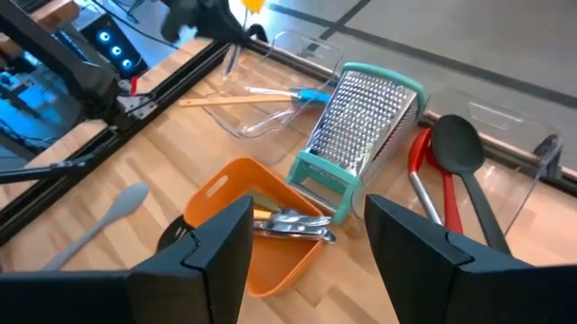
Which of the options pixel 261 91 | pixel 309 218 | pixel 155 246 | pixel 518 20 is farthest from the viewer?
pixel 518 20

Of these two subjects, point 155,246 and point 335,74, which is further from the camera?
point 335,74

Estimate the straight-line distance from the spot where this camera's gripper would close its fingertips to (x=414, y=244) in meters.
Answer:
0.041

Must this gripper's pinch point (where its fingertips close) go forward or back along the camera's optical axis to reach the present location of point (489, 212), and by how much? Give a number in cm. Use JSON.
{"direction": "forward", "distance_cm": 24.4}

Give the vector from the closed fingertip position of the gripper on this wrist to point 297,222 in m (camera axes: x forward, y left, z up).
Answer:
(0.307, -0.005, -0.071)

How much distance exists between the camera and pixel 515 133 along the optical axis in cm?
45.7

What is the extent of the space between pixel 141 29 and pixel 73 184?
2.685 m

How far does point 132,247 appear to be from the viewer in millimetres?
536

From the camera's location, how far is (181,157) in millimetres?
632

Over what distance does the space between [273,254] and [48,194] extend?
1.764 feet

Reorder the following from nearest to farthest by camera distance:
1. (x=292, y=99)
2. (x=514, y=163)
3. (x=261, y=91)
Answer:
(x=514, y=163) < (x=292, y=99) < (x=261, y=91)

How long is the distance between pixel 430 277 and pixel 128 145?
74.7 cm

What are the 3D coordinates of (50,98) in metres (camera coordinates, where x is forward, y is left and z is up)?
(2.242, 1.834, 0.474)

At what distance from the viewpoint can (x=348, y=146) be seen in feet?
1.461

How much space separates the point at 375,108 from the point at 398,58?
160.3 cm

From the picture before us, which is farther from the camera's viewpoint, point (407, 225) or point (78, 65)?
point (78, 65)

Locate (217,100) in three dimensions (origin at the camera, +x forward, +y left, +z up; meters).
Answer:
(0.565, 0.134, 0.115)

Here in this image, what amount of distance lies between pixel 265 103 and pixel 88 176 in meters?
0.437

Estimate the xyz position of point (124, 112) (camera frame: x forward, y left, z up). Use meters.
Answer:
(0.672, 0.374, 0.110)

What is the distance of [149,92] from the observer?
74.2cm

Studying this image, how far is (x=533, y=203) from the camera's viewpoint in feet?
1.396

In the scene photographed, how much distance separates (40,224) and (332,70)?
0.712m

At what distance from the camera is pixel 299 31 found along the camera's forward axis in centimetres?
221.5

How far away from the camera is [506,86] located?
156.8cm

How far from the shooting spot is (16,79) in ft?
7.277

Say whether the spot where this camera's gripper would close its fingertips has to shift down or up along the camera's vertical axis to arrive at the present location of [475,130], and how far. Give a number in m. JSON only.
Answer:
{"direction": "up", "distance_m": 0.062}

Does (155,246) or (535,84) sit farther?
(535,84)
